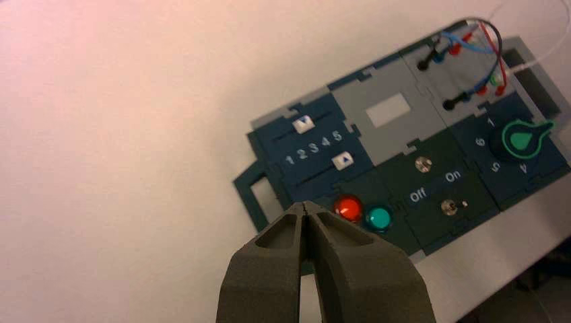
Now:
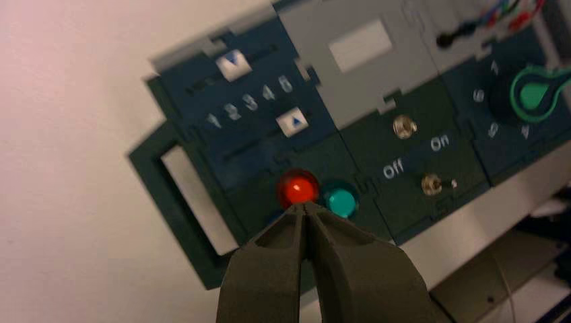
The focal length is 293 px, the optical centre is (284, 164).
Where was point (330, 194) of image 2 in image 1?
[371, 212]
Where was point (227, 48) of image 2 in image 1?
[299, 114]
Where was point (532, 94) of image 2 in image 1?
[521, 139]
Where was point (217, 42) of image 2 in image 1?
[292, 110]
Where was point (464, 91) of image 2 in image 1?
[468, 139]
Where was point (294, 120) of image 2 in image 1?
[344, 159]
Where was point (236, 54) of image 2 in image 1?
[305, 116]
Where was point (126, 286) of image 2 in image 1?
[210, 290]
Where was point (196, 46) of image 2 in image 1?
[279, 113]
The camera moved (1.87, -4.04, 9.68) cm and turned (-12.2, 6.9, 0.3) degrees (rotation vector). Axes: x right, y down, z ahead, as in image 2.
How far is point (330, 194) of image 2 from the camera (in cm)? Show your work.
Same point in image 1: (371, 212)
Lens distortion: small
With the camera's turn undone = (371, 212) rotated by (12.2, -6.9, -0.3) degrees = (333, 148)
Parallax in y = 148 - 194 = -46 px
Pixels from centre = 148 - 164 = -16 px
Depth = (focal length · move down - pixels from centre · move ahead) / parallax = (293 · (-4.04) - (-16) · 9.68) / (-46) = (-1183.72 - (-154.88)) / (-46) = -1028.84 / (-46) = 22.4 cm
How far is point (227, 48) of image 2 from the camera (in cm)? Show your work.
Same point in image 1: (299, 114)
Lens distortion: small
With the camera's turn undone = (299, 114) rotated by (12.2, -6.9, -0.3) degrees = (263, 46)
Parallax in x = 263 - 227 = 36 px
Pixels from centre = 263 - 284 = -21 px
Depth = (focal length · move right - pixels from centre · move ahead) / parallax = (293 · 1.87 - (-21) · 9.68) / 36 = (547.91 - (-203.28)) / 36 = 751.19 / 36 = 20.9 cm
